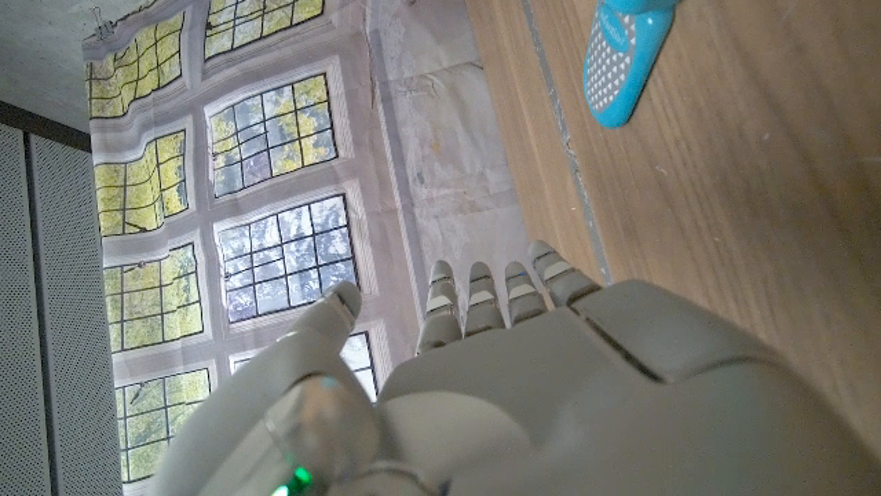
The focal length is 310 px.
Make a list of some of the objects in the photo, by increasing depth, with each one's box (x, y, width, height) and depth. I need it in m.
blue grater: [584, 0, 95, 128], 0.143 m
window print curtain: [84, 0, 296, 492], 0.595 m

